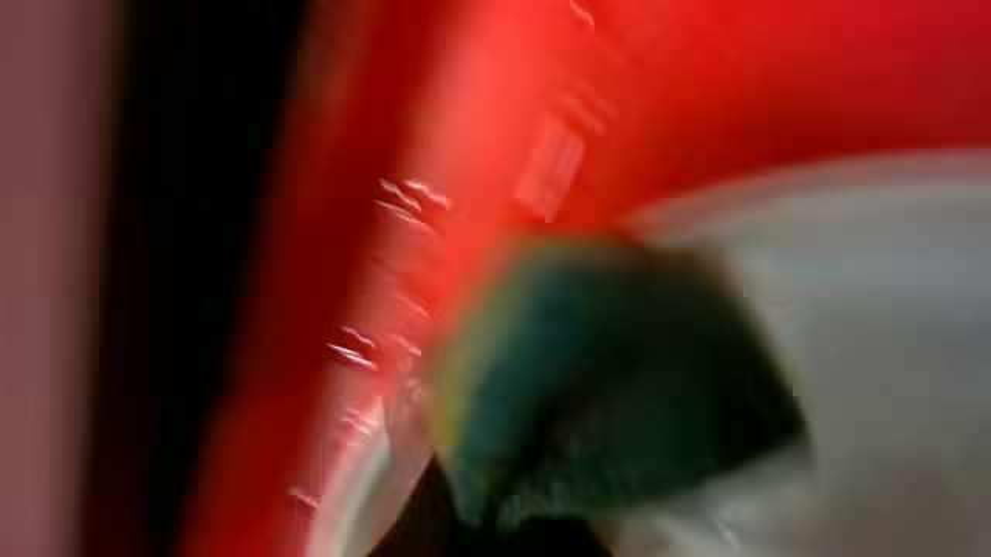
Q: For alignment with the plate at (883, 310), what lateral step should the arm take (cm)? Just the number. Positive means left.
A: -6.8
Q: Tell me the along-axis distance from the gripper's tips to the plate at (883, 310). Use cm. Just the number.
A: 0.5
Q: Going by the picture from the wrist, should the gripper shift up or shift down to point at the plate at (883, 310)?
A: up
